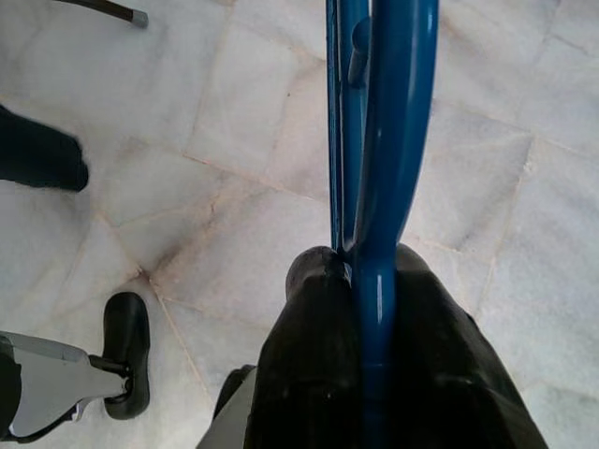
Which has the larger depth value, the spot at x=377, y=287 or the spot at x=308, y=182?
The spot at x=308, y=182.
Estimate depth: the spot at x=562, y=323.
62.6 cm.
depth of the spot at x=223, y=331
62.1 cm.
